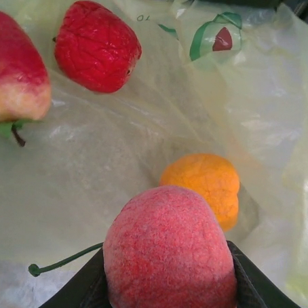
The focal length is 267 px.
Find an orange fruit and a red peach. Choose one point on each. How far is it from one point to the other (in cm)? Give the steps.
Orange fruit: pixel (203, 184), depth ≈ 19.2 cm
Red peach: pixel (167, 254), depth ≈ 7.2 cm
Gap in the image plane ≈ 2.9 cm
Depth gap = 19.2 − 7.2 = 12.0 cm
Distance = √(gap in the image plane² + depth gap²) = √(2.9² + 12.0²) = 12.3 cm
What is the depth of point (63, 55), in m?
0.191
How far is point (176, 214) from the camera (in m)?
0.079
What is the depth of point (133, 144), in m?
0.240
